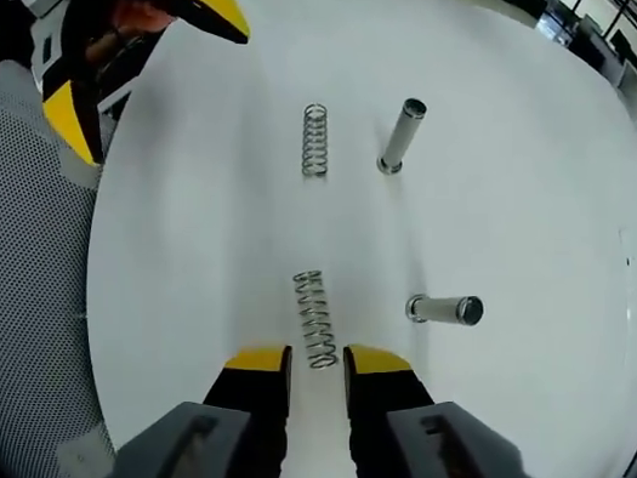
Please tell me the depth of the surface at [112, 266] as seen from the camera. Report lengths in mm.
140 mm
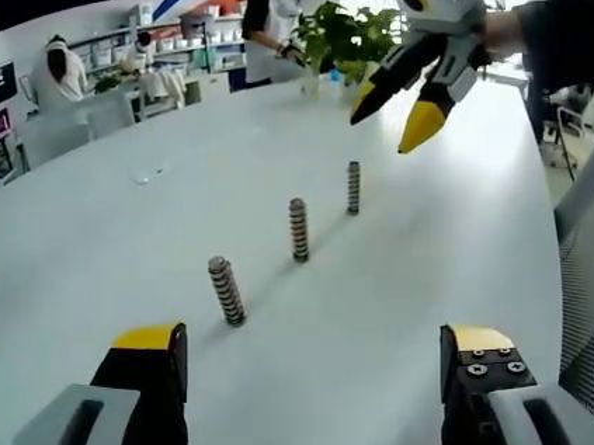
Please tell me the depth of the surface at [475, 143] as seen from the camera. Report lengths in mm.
517 mm
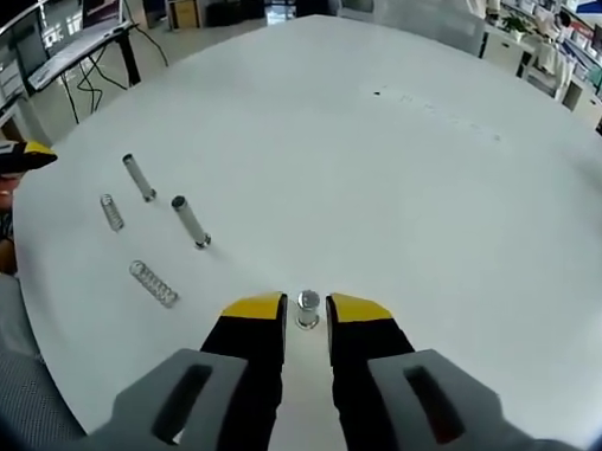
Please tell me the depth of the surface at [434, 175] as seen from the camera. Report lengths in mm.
279 mm
